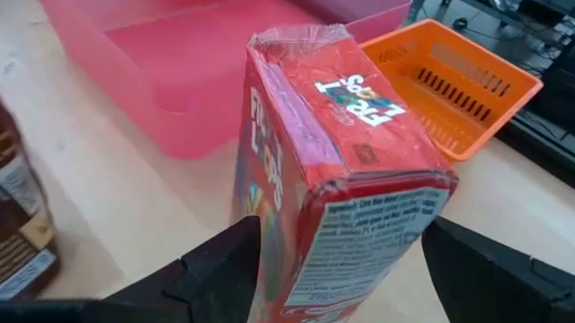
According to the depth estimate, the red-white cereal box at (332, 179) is 7.3 centimeters from the camera.
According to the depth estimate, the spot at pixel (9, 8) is 31.7 centimeters from the camera.
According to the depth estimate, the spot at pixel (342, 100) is 9.1 centimeters from the camera.
